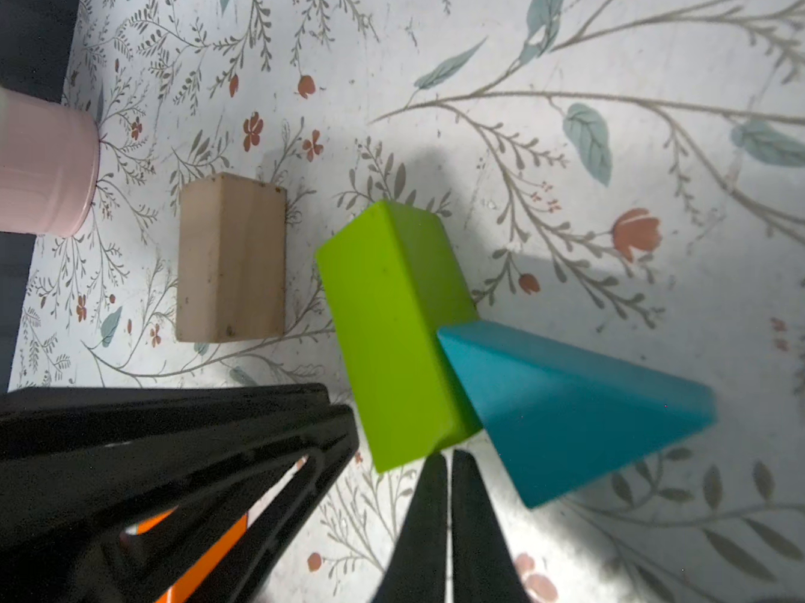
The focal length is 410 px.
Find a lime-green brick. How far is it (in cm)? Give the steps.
Location: (388, 266)
Edge pixels: (341, 348), (475, 309)
Apparent span = √((475 − 341)² + (348 − 309)²) = 140 px
True span ≈ 3.8 cm
Distance from the camera = focal length × true span / apparent span = 410 × 3.8 / 140 = 11.1 cm
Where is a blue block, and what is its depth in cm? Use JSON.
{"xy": [576, 412], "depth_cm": 7.8}
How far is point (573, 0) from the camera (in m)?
0.116
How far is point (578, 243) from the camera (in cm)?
11.0
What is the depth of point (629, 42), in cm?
10.7
